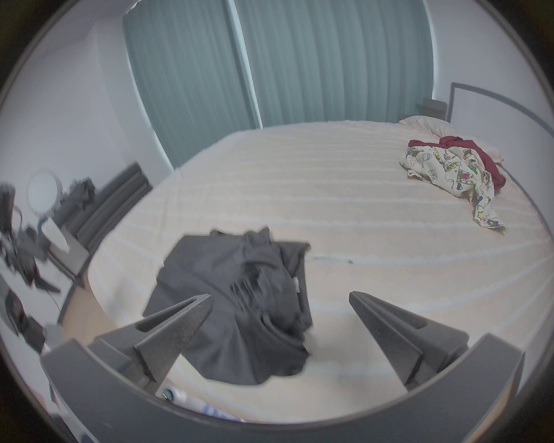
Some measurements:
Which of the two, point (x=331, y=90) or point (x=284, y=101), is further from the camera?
Point (x=284, y=101).

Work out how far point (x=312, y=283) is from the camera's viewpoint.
20.5cm.

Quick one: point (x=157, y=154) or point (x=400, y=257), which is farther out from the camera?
Point (x=157, y=154).

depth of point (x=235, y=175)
51.7cm.

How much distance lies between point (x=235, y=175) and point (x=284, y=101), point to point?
121.2cm.

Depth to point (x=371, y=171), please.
38.6cm.

